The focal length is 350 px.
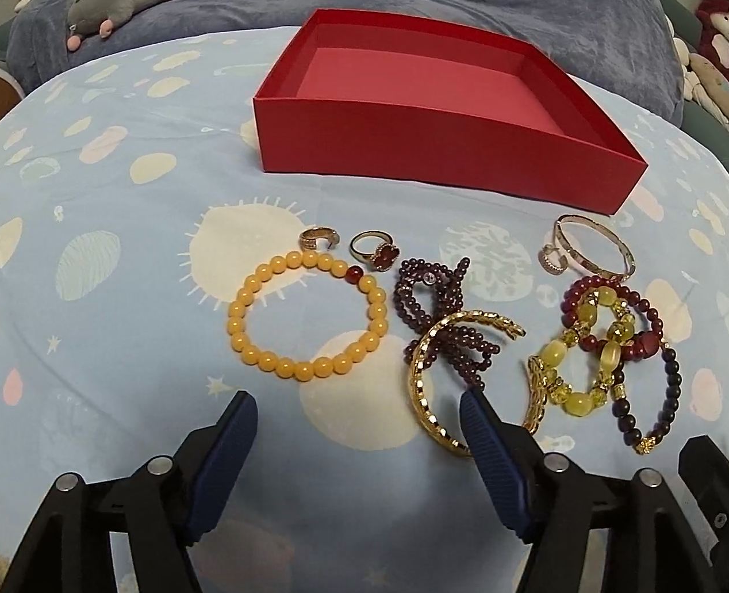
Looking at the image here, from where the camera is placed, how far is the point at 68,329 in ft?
0.418

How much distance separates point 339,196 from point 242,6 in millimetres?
902

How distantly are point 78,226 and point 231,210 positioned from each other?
0.105 m

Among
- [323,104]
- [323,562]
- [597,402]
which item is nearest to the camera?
[323,562]

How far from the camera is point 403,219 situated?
0.179m

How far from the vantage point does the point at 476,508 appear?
0.354 ft

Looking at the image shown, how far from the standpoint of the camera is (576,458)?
0.118 meters

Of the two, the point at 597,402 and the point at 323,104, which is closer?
the point at 597,402

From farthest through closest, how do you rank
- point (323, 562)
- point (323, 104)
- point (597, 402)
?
point (323, 104) > point (597, 402) > point (323, 562)

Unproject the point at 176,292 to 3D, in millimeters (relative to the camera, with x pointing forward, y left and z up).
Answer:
(145, 86, 2)

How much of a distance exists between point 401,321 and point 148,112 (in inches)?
10.97

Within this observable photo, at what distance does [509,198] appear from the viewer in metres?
0.198

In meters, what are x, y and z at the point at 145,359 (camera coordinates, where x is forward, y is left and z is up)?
(0.126, 0.092, -0.026)

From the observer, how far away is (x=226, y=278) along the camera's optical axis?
0.497ft

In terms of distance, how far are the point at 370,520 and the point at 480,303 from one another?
10.3 cm

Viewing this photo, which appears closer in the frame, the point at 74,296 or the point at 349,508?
the point at 349,508

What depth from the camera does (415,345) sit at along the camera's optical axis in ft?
0.451

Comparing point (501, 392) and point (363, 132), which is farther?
point (363, 132)

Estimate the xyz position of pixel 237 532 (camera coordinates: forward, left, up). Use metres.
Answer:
(0.096, 0.043, -0.081)

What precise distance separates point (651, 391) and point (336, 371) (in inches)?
6.40

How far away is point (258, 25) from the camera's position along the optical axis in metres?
0.648

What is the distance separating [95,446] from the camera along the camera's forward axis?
0.337 ft

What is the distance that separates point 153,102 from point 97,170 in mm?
102
